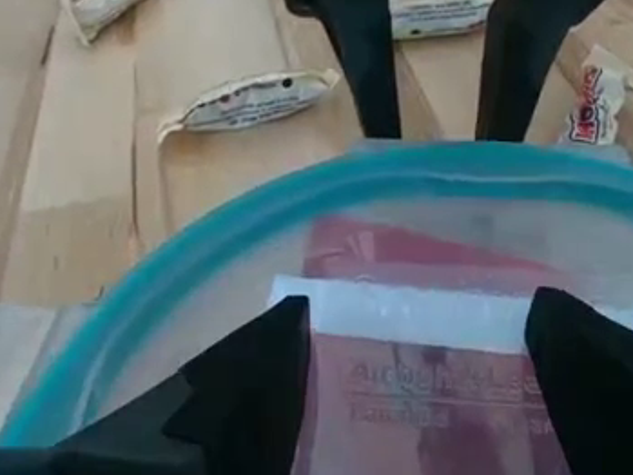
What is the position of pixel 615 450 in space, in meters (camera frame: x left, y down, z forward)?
(-0.040, 0.028, 0.076)

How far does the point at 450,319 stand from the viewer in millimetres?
121

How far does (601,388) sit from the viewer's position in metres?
0.079

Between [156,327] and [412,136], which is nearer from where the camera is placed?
[156,327]

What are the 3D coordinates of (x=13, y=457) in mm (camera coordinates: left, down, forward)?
(18, 13, 37)

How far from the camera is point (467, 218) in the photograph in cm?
12.6

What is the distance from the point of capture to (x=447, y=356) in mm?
120

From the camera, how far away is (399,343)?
12.1 centimetres

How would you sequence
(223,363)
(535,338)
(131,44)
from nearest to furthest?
(223,363)
(535,338)
(131,44)

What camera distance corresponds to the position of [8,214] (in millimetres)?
226

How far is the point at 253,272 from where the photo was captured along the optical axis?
12.5 cm

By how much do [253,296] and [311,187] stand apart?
1.02 inches

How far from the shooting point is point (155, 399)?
0.069 meters

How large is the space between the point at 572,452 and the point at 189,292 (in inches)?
3.03

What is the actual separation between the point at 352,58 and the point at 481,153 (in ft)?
0.114

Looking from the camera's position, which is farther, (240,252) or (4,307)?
(4,307)

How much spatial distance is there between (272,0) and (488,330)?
0.791 feet

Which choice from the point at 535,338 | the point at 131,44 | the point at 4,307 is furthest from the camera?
the point at 131,44

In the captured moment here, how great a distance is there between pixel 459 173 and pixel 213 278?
0.056m

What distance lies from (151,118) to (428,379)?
0.591ft

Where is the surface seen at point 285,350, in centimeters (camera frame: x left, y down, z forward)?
(0.4, 1.6, 8.7)

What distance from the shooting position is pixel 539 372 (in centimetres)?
10.1
